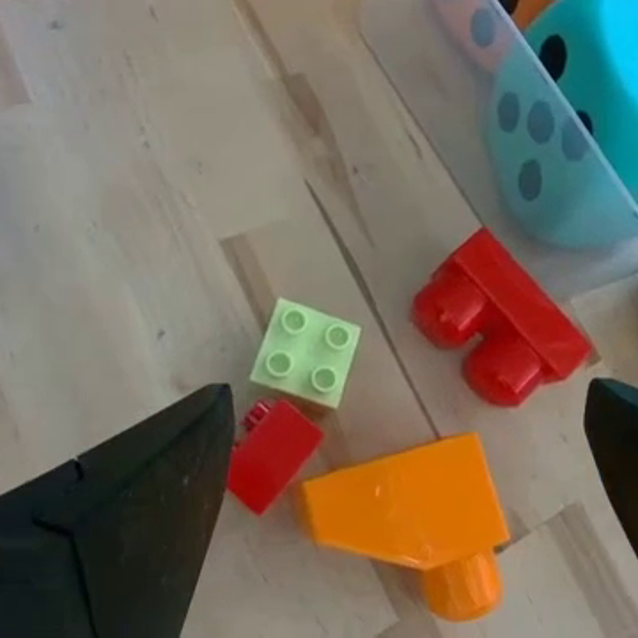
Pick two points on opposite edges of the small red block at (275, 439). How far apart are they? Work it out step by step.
Real span ≈ 3.2 cm
Edges: (233, 491), (300, 409)
Apparent span = √((300 − 233)² + (491 − 409)²) = 106 px
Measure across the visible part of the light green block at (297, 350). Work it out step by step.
Real span ≈ 3.1 cm
Edges: (263, 339), (349, 368)
Apparent span = √((349 − 263)² + (368 − 339)²) = 91 px
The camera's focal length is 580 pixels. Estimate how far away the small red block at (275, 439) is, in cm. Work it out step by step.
Depth = focal length × real span / apparent span = 580 × 3.2 / 106 = 17.5 cm
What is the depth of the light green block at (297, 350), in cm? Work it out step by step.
Depth = focal length × real span / apparent span = 580 × 3.1 / 91 = 19.8 cm
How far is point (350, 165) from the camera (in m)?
0.25
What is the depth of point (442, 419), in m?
0.23
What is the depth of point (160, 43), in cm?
24.6
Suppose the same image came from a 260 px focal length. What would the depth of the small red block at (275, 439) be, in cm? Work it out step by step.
Depth = focal length × real span / apparent span = 260 × 3.2 / 106 = 7.8 cm
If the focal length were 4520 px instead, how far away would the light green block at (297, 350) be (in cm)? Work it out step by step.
Depth = focal length × real span / apparent span = 4520 × 3.1 / 91 = 154.0 cm
